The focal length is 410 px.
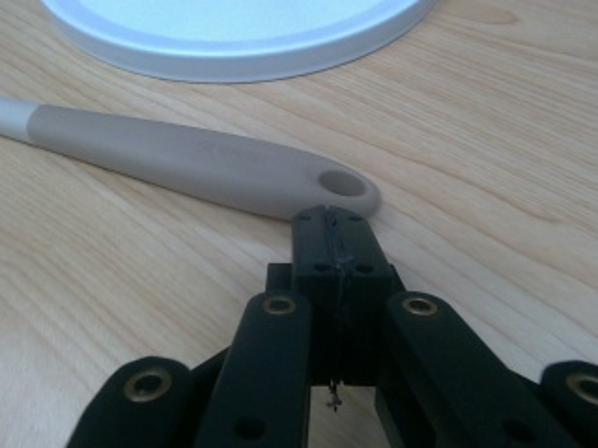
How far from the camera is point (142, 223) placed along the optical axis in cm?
12.8

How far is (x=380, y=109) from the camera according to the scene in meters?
0.154

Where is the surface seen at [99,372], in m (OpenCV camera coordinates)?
(-0.052, 0.039, 0.105)

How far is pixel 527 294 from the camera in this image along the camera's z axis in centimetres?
11.8

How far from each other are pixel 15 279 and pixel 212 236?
0.195 feet

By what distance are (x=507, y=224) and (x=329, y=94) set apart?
0.079 m

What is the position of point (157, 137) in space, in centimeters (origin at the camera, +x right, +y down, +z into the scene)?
(-4.5, -2.8, 12.7)

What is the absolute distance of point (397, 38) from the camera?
175mm

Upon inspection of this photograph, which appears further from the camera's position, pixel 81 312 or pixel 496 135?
pixel 496 135

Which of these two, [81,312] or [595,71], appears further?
[595,71]

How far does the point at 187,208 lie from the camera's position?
0.131 m

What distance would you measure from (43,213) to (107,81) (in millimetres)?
64

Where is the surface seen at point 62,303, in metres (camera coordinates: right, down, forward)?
(-0.068, 0.023, 0.114)

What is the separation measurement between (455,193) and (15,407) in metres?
0.140

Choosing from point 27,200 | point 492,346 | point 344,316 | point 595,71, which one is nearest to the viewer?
point 344,316

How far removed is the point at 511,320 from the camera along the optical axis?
0.373ft

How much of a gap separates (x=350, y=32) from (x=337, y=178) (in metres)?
0.086

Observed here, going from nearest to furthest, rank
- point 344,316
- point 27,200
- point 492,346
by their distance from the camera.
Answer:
point 344,316, point 492,346, point 27,200

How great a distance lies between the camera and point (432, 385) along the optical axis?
0.183 feet

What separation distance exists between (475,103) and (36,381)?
169 mm

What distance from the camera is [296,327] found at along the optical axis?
0.066 m

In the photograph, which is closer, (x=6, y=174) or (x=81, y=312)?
(x=81, y=312)

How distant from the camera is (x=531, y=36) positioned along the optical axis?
17.6 centimetres
